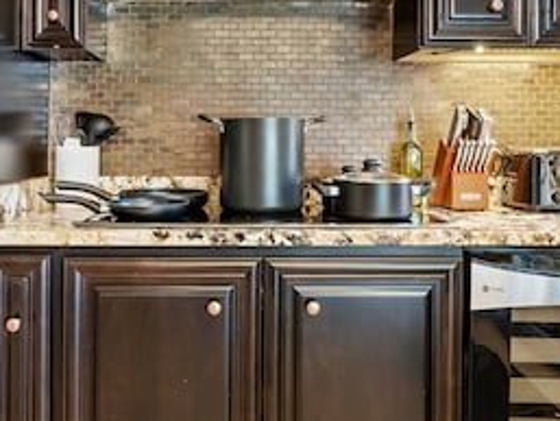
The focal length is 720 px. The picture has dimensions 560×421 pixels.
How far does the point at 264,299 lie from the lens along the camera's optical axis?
1.72 m

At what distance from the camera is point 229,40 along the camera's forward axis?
2283 mm

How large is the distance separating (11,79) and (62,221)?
41 cm

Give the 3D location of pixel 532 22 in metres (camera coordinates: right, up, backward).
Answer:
(0.70, 0.52, -2.01)

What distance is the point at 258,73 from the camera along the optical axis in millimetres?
2299

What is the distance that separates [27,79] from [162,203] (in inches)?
22.5

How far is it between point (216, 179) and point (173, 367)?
0.77 metres

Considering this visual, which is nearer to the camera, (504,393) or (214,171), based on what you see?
(504,393)

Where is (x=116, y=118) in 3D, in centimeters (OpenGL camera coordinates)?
(-53, 30, -228)

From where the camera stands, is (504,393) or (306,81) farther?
(306,81)

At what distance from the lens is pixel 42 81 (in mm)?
2198

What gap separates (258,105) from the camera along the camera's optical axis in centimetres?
231

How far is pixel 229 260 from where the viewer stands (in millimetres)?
1698

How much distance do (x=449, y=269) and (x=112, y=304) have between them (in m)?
0.79

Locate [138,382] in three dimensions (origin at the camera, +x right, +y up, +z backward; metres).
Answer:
(-0.33, -0.40, -1.71)

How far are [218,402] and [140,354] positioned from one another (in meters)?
0.22

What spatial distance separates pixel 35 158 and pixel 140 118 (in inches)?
13.9

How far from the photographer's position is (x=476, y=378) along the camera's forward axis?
69.6 inches

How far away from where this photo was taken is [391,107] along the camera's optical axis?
2349 mm

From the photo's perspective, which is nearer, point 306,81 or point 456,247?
point 456,247

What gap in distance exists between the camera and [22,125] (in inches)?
79.1
